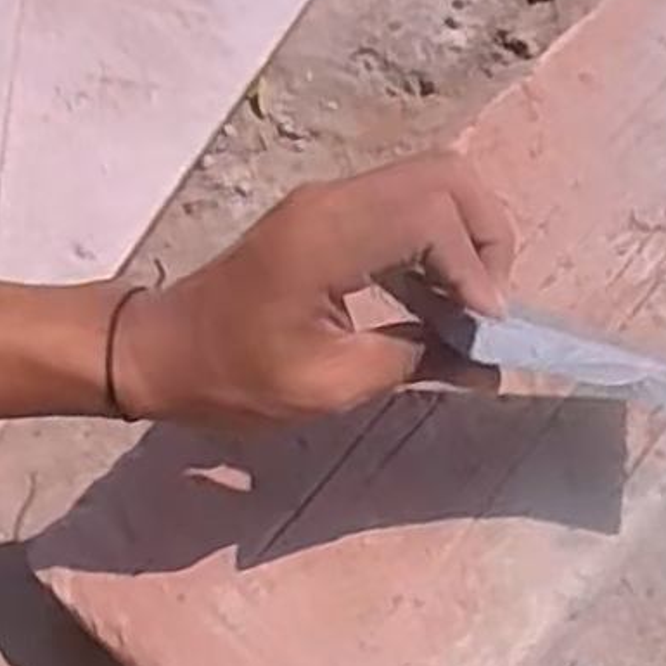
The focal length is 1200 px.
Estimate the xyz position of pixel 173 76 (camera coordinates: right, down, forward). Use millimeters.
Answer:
(-93, -150, 749)

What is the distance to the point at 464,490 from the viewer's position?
0.54 m

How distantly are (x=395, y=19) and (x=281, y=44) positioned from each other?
73mm

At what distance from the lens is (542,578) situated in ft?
1.71

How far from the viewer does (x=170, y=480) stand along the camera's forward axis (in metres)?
0.55

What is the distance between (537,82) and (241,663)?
34.1 centimetres

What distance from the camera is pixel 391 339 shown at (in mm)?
411

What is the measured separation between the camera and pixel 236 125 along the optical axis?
2.509 ft

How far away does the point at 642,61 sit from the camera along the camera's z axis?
25.80 inches

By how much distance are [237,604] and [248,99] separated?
35.8cm

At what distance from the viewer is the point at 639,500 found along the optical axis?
53.5 centimetres

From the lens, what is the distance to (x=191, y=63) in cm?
75.4

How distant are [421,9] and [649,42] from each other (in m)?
0.17

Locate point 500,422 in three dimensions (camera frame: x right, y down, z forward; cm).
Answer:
(7.9, 4.3, 55.7)

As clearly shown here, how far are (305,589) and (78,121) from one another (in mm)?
343

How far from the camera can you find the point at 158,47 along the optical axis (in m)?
0.75

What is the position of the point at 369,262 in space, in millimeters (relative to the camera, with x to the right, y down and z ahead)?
(12, -21, 375)
